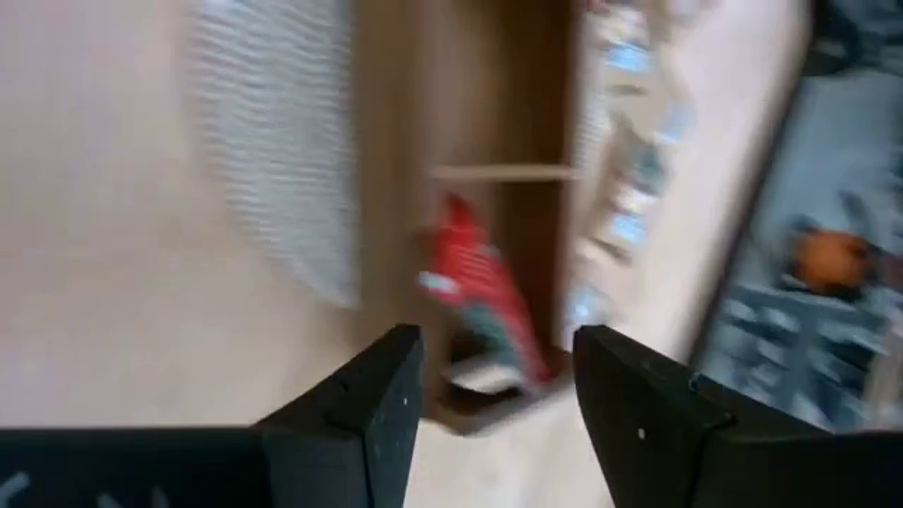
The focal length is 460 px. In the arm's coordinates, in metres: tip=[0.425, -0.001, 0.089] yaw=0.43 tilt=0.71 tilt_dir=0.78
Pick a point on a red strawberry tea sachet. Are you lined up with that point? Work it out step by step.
Red strawberry tea sachet: at (469, 281)
Where the gripper would land if lowered vertically: (331, 277)
Gap right in the picture ~ 0.026 m
Gap up in the picture ~ 0.004 m
Picture right, in the arm's axes = (cos(yaw), sin(yaw)) = (cos(0.43), sin(0.43)) = (0.909, 0.417)
Picture up, in the arm's axes = (-sin(yaw), cos(yaw)) = (-0.417, 0.909)
Move = gap right * picture right + gap up * picture up = 0.026 * (0.909, 0.417) + 0.004 * (-0.417, 0.909) = (0.022, 0.014) m
Target = tip + move = (0.425, -0.001) + (0.022, 0.014) = (0.447, 0.013) m
Distance to move = sqrt(0.022**2 + 0.014**2) = 0.026 m
Lined up (within 0.02 m)? 0.026 >= 0.02, so no
